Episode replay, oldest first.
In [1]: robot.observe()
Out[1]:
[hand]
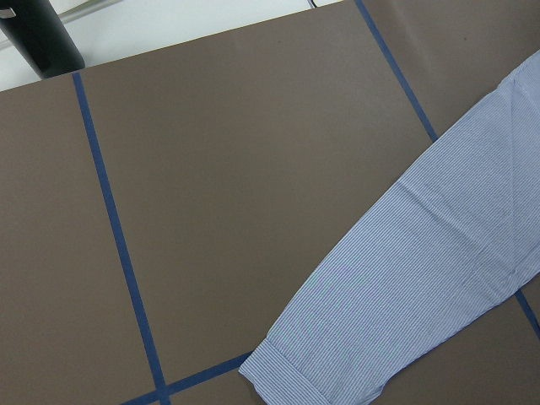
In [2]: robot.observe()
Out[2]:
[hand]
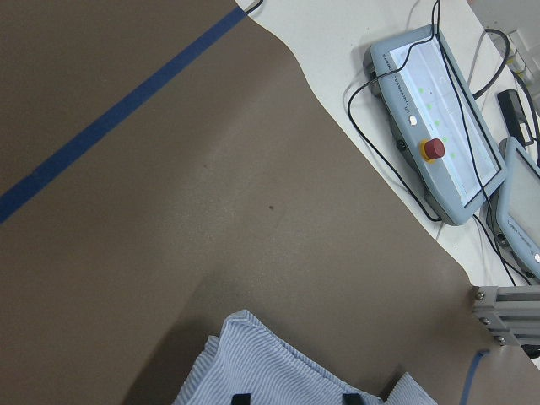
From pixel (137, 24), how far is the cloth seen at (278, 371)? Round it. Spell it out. Twenty-five centimetres.
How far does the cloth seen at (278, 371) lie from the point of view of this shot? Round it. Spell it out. Twenty-six centimetres.
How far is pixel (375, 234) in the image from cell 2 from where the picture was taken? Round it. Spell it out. Thirty-six centimetres.
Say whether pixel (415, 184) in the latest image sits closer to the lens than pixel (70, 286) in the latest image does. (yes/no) No.
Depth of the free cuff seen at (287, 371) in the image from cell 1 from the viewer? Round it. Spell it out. Forty centimetres.
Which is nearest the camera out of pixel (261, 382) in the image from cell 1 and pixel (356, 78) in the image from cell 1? Pixel (261, 382) in the image from cell 1.
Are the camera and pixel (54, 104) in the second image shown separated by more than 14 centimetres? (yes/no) Yes.
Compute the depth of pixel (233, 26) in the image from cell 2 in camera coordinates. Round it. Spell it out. Thirty-one centimetres.
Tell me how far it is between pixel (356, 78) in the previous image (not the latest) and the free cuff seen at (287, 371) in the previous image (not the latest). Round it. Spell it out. Thirty-seven centimetres.
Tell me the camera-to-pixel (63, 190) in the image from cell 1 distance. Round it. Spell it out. Forty-five centimetres.
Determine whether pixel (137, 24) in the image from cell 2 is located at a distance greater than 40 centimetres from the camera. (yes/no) No.
